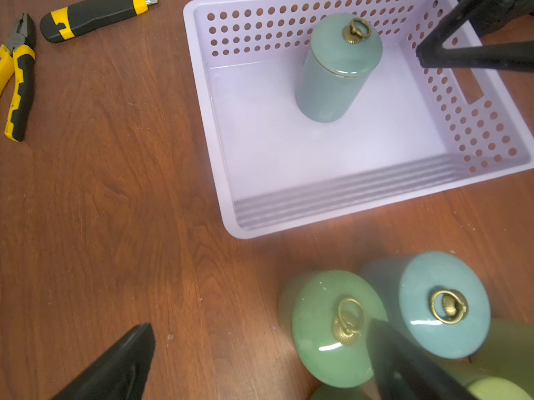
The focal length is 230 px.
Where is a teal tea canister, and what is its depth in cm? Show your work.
Position in the image: (344, 53)
Opposite edges: (307, 50), (362, 85)
Size in the image = sqrt((362 - 307)**2 + (85 - 50)**2) = 65 px
Real size ~ 7.3 cm
Distance = focal length * real size / size in the image = 230 * 7.3 / 65 = 25.8 cm
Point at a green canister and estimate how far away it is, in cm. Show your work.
Position in the image: (330, 304)
Opposite edges: (296, 349), (380, 301)
Size in the image = sqrt((380 - 296)**2 + (349 - 301)**2) = 97 px
Real size ~ 7.7 cm
Distance = focal length * real size / size in the image = 230 * 7.7 / 97 = 18.3 cm
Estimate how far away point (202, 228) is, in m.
0.275
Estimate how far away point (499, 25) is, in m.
0.377
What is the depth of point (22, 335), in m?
0.232
